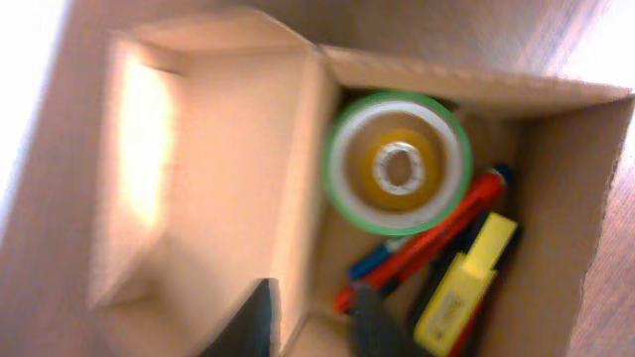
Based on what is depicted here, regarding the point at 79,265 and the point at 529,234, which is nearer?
the point at 529,234

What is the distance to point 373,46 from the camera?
9.75 inches

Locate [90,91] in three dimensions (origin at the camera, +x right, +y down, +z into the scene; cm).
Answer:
(-21.8, -8.4, 30.6)

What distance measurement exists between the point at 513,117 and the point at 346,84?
0.118m

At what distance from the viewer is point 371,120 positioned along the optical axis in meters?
0.226

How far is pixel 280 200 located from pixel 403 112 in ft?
0.338

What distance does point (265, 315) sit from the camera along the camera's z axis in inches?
2.80

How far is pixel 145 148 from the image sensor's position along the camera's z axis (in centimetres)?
24.1

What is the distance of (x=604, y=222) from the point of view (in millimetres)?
225

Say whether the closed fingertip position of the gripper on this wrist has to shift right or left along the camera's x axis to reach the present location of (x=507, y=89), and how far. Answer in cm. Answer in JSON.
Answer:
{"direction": "right", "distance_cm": 9.3}

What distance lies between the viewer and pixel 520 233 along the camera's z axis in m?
0.197

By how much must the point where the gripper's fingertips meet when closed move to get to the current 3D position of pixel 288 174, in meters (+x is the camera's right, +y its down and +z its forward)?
(-0.015, -0.037, 0.077)

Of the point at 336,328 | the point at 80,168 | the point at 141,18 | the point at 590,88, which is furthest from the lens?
the point at 80,168

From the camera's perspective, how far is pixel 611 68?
217 millimetres

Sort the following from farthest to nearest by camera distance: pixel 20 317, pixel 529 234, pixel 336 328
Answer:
pixel 20 317
pixel 336 328
pixel 529 234

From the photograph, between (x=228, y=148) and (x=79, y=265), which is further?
(x=79, y=265)

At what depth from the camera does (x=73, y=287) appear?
328 mm

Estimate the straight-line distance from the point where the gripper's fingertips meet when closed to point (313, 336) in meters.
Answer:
0.181

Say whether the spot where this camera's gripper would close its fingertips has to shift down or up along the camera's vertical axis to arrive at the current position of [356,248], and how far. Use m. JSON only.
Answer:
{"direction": "down", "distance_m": 0.022}

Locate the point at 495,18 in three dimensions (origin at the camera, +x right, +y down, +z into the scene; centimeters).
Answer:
(12.7, -11.6, 22.9)

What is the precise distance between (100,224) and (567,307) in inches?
14.50

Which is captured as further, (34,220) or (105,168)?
(34,220)

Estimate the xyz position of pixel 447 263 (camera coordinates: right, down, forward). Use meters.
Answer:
(0.091, 0.059, 0.224)

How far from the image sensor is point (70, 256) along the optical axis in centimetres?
32.6

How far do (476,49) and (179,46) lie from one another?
21.2cm

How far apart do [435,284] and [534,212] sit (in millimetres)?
81

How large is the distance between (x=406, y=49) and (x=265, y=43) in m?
0.118
